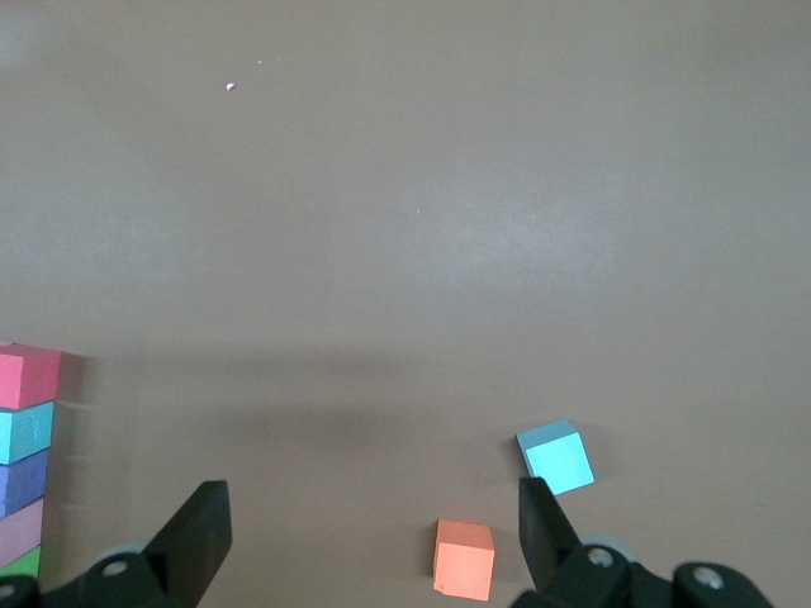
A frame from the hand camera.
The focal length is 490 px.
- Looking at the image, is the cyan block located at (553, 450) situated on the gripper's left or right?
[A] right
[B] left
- A
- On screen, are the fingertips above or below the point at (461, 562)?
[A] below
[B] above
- B
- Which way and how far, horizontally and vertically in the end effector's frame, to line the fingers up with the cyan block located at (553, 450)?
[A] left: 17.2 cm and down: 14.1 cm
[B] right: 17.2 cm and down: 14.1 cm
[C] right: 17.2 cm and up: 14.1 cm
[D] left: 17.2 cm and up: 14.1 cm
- B
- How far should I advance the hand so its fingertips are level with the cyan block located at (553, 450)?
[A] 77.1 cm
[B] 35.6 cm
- B
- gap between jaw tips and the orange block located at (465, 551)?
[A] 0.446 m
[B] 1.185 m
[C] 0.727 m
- A
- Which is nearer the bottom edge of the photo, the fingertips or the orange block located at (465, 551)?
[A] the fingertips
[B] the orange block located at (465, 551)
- B
